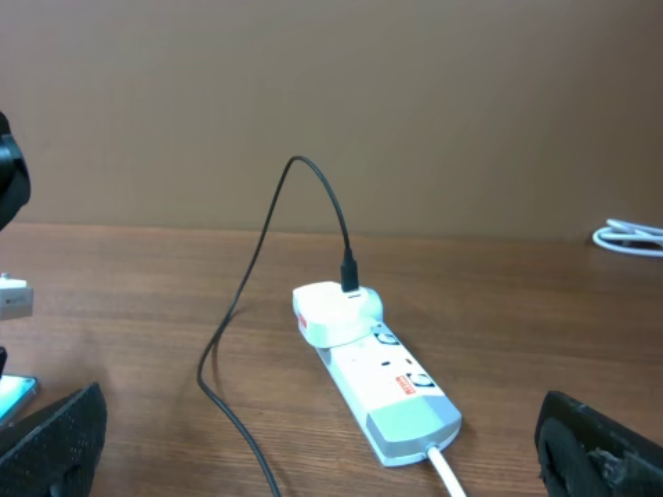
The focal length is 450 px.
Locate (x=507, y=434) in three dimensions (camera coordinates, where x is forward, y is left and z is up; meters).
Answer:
(0.324, -0.127, -0.134)

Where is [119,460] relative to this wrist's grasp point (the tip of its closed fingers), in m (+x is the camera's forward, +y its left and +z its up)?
(0.203, 0.141, -0.109)

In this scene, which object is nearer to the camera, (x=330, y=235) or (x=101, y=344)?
(x=101, y=344)

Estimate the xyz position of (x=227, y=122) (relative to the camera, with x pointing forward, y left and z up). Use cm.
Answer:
(59.4, 13.9, 16.9)

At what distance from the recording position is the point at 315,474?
0.292 m

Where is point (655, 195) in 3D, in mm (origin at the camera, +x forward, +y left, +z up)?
(592, -425, 70)

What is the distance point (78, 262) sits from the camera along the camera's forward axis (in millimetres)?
559

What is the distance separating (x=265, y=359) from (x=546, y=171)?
1.444ft

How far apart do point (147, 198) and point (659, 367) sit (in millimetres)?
639

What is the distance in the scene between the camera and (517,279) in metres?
0.528

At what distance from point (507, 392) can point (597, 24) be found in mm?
432

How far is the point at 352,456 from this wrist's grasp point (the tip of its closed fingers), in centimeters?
23.7

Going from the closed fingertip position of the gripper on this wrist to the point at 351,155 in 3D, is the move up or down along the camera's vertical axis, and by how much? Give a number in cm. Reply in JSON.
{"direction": "up", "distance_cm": 15.9}

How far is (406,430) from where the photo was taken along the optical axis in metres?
0.295

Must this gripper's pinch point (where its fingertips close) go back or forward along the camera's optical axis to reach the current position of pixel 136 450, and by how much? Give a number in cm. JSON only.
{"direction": "forward", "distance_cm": 21.1}

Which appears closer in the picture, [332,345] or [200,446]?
[200,446]

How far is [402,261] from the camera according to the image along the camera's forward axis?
56.7 cm

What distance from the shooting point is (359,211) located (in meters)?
0.638

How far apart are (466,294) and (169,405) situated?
0.323 metres

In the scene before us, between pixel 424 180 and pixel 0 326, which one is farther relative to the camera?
pixel 424 180

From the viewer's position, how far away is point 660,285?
52.0 cm

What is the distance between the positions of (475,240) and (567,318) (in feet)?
0.622

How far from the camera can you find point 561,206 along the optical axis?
611 mm

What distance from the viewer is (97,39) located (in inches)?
22.01

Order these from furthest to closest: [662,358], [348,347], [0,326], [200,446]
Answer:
[0,326] > [662,358] > [348,347] > [200,446]

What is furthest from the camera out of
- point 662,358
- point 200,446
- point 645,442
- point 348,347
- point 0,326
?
point 0,326

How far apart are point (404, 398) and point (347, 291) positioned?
10.1cm
